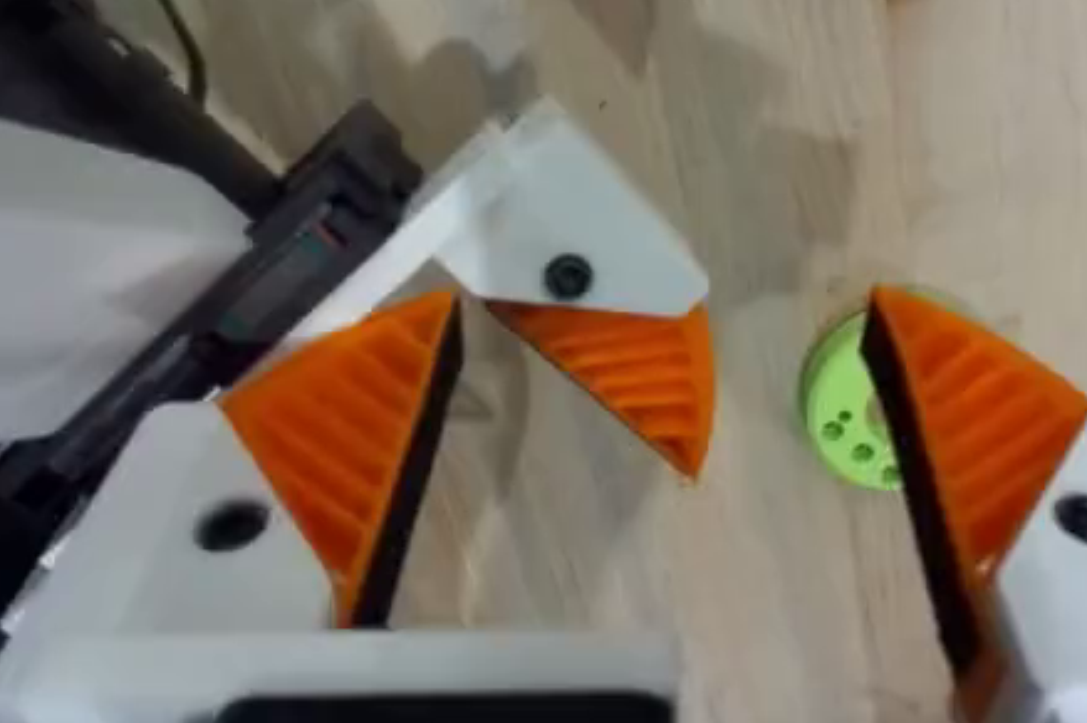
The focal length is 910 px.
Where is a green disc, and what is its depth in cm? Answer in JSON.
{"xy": [845, 427], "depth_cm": 40.3}
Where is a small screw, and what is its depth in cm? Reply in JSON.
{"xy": [565, 276], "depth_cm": 19.9}
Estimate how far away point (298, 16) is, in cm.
33.9
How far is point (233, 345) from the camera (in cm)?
17.8
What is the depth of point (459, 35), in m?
0.35
